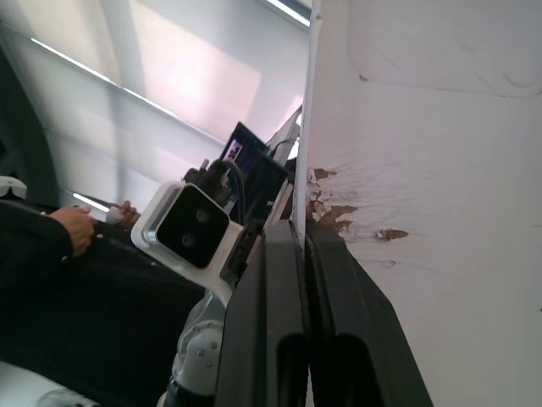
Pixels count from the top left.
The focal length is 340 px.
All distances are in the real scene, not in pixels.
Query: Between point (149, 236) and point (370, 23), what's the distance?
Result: 155 mm
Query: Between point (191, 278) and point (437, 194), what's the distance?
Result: 145 mm
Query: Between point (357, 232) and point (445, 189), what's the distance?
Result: 47 mm
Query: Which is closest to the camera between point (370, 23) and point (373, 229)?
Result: Point (373, 229)
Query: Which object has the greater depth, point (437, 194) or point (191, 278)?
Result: Point (191, 278)
